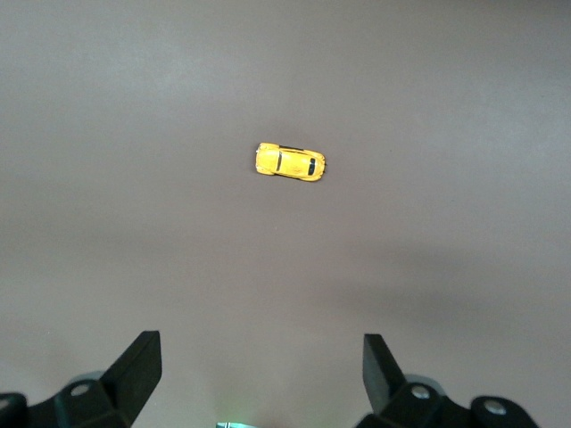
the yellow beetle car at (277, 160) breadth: 0.04 m
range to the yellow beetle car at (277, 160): 0.52 m
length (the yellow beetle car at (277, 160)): 0.11 m
